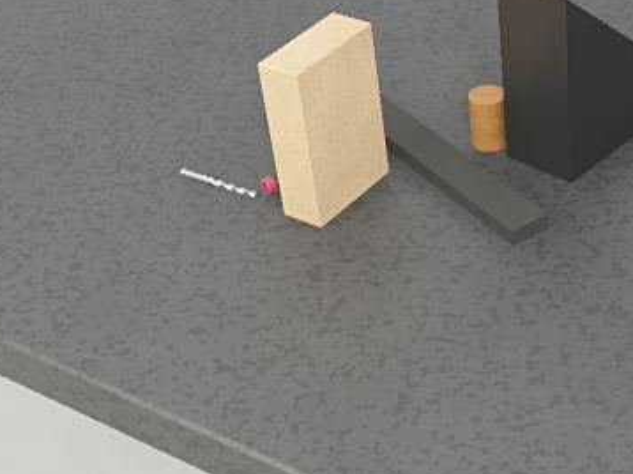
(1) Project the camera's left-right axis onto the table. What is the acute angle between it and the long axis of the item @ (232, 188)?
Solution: approximately 36°
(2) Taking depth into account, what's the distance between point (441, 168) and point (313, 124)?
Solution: approximately 8 centimetres
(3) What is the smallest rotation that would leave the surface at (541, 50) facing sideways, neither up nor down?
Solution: approximately 0°
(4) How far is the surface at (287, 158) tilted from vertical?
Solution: approximately 0°
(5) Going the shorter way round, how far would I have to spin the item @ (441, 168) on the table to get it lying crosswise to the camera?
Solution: approximately 60°
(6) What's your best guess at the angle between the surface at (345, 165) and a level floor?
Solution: approximately 90°
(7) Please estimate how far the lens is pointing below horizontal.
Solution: approximately 36°
